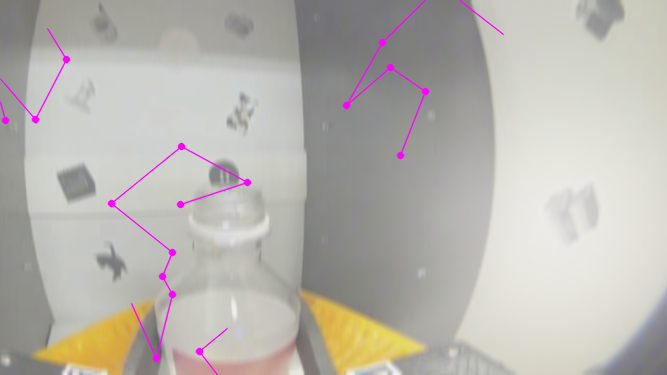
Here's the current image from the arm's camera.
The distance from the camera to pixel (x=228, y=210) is 11.0 cm.
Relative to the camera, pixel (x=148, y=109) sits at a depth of 32.1 cm.
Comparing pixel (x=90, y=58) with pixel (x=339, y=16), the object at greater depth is pixel (x=339, y=16).
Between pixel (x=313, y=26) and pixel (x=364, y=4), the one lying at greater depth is pixel (x=313, y=26).
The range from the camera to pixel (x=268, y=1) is 39.8 cm.
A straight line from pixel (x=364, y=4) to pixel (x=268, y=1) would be 17.2 cm long.
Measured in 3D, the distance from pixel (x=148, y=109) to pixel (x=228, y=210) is 29.7 cm.
